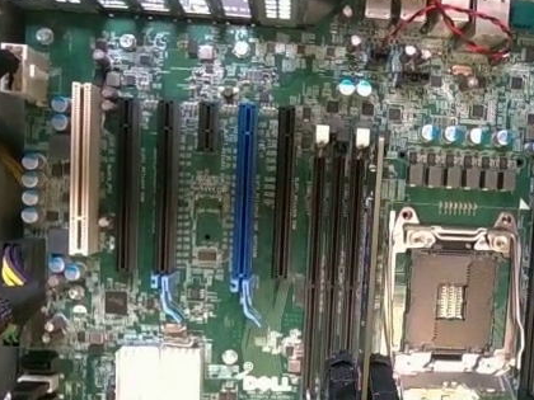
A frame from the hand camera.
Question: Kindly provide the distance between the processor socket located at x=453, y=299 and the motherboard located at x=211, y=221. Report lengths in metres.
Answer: approximately 0.139 metres

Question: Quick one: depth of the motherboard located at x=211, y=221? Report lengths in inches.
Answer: approximately 10.6 inches

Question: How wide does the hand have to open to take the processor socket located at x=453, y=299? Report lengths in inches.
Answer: approximately 1.9 inches

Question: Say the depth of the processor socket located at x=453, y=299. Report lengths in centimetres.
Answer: approximately 27.9 centimetres

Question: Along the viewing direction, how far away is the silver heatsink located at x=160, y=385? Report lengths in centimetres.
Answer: approximately 26.3 centimetres

